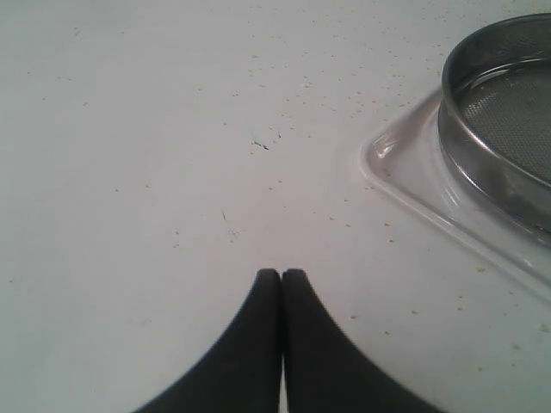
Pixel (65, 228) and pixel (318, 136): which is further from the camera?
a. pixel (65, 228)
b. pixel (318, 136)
b.
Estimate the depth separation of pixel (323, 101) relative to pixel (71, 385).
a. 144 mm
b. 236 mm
a.
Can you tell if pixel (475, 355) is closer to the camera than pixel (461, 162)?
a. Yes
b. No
a.
